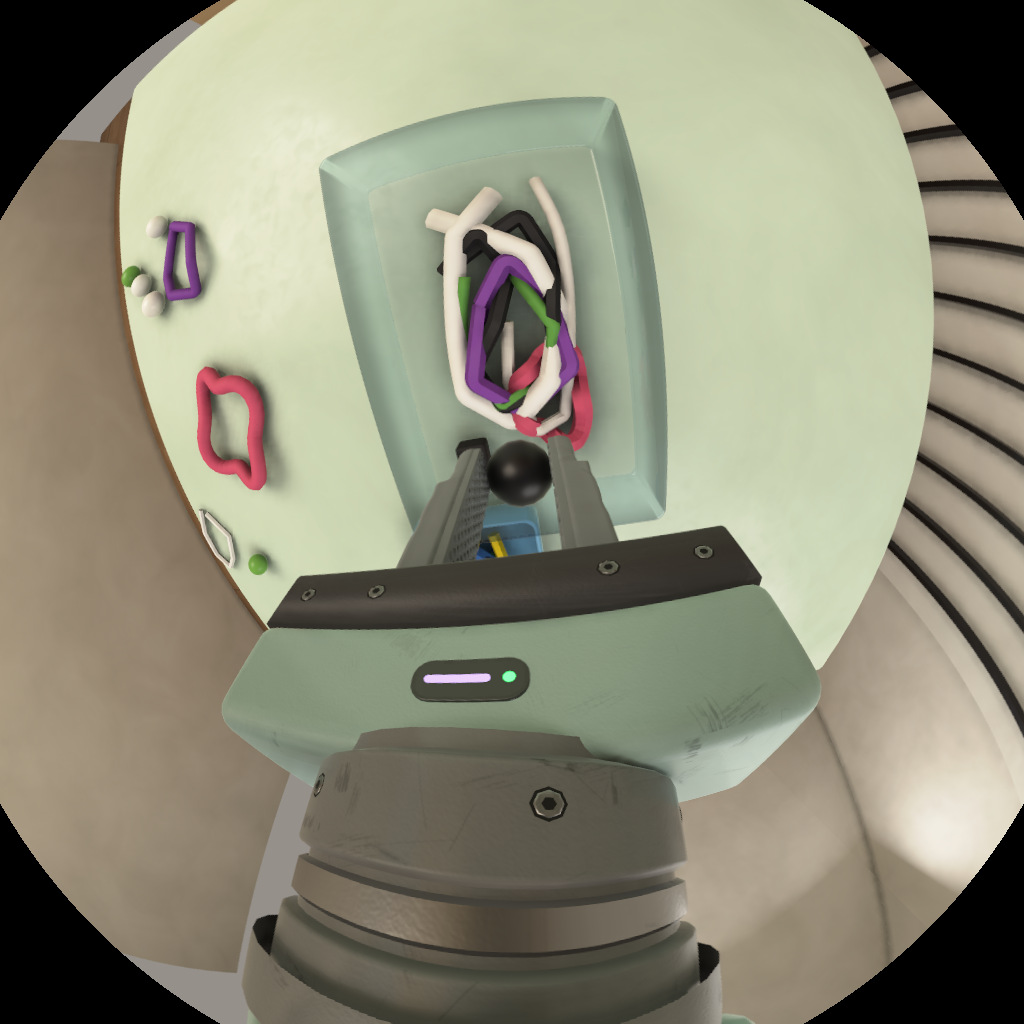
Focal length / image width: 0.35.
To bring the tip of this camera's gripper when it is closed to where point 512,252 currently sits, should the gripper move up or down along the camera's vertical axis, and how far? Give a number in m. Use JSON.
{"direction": "up", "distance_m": 0.196}

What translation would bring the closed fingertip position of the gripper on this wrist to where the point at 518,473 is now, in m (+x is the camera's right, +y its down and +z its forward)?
(0.000, 0.007, -0.016)

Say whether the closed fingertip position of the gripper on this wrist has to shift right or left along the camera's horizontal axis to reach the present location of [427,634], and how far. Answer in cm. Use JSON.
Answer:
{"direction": "left", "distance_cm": 1.8}

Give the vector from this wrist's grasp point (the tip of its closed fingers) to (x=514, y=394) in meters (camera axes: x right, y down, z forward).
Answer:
(-0.001, -0.085, 0.137)

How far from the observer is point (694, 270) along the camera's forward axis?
0.891 ft

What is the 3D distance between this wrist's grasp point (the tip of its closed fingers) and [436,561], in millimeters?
96

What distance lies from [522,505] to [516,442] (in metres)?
0.032

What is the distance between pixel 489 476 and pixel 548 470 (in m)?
0.030

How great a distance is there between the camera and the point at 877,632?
821 mm

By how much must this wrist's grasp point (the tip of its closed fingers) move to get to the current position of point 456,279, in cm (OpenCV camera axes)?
(-5.2, -18.1, 8.2)

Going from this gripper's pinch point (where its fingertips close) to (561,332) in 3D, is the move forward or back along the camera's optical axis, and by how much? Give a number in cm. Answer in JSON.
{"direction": "forward", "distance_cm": 10.0}

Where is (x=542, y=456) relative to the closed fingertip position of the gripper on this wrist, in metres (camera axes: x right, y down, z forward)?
(0.012, -0.002, -0.010)

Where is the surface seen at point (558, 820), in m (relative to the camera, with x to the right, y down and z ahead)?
(0.005, 0.032, 0.026)

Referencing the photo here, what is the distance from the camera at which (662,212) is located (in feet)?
0.796

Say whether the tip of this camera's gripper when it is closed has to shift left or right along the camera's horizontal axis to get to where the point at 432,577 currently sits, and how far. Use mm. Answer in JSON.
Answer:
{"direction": "left", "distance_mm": 21}

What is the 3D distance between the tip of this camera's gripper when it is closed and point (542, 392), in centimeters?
15.2

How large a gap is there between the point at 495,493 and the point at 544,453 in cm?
3.2

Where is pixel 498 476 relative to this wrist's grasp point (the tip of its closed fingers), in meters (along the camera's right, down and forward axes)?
(-0.010, 0.008, -0.012)

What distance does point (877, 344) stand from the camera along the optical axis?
26.5 cm

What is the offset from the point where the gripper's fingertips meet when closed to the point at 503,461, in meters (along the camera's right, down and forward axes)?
(-0.007, 0.001, -0.013)
